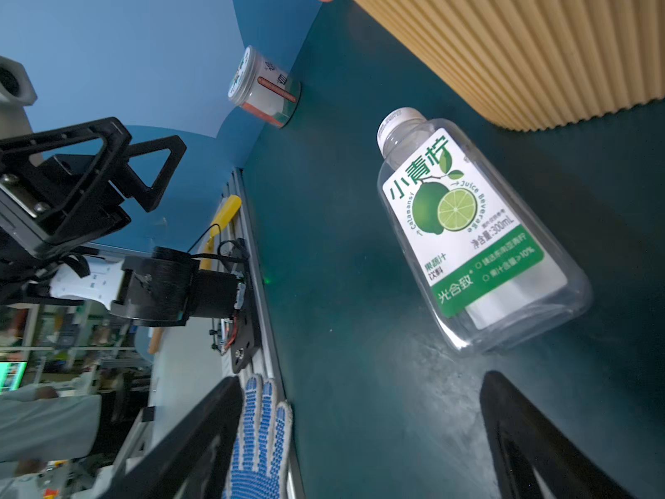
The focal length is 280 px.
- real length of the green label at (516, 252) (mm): 50
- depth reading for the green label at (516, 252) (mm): 123
